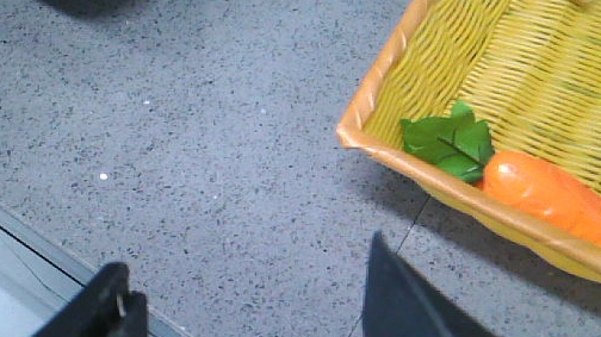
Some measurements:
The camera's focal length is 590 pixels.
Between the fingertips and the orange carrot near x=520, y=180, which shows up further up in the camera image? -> The orange carrot near x=520, y=180 is further up in the camera image.
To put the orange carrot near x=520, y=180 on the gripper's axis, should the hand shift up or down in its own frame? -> It's down.
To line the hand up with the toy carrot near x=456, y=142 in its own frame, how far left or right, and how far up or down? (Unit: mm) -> The gripper should go 112 mm to the right and 42 mm down.
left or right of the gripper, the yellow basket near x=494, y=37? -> Right, judging by the image.
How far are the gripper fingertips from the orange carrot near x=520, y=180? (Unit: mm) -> Around 240 mm to the orange carrot near x=520, y=180.
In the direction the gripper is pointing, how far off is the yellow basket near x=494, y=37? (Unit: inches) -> Close to 12.5 in.
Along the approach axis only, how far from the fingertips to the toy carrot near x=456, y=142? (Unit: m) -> 0.201 m in the pointing direction.
